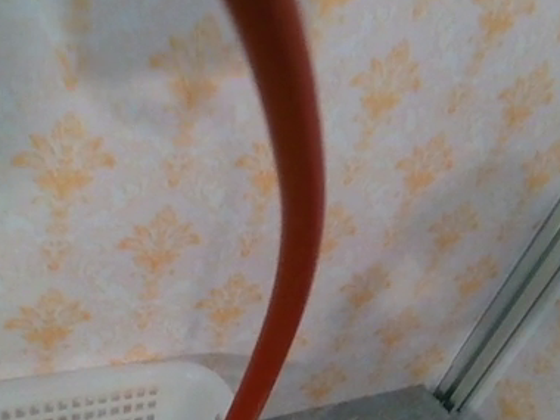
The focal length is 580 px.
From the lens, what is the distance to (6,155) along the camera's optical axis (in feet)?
1.005

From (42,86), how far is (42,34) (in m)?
0.027

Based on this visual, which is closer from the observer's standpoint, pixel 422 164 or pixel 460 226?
pixel 422 164

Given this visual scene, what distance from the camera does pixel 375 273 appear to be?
0.534m

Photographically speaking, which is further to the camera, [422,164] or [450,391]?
[450,391]

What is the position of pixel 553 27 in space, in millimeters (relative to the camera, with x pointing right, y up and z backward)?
(195, 130, -462)

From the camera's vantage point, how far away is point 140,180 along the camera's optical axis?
35.9 cm

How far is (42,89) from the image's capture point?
29.8 centimetres

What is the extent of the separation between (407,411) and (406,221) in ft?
0.832

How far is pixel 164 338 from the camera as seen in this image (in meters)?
0.446

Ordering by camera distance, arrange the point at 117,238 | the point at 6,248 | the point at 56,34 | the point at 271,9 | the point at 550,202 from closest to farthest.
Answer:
the point at 271,9 < the point at 56,34 < the point at 6,248 < the point at 117,238 < the point at 550,202

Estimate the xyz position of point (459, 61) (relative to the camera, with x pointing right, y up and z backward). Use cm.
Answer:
(12.3, 10.2, -43.6)

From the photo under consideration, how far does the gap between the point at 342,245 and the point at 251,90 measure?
0.176 metres

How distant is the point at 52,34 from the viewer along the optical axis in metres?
0.287

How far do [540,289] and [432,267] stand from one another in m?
0.137

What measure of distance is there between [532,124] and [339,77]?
0.212m

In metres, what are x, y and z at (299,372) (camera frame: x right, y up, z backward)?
(0.019, -0.159, -0.565)

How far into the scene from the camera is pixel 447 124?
0.467 metres

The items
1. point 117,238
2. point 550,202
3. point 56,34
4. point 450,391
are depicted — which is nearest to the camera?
point 56,34

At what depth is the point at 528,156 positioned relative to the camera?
54.1 centimetres

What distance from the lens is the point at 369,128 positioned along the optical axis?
0.431 m

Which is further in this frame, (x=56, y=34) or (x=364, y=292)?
(x=364, y=292)

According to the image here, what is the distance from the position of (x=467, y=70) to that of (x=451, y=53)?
0.98 inches
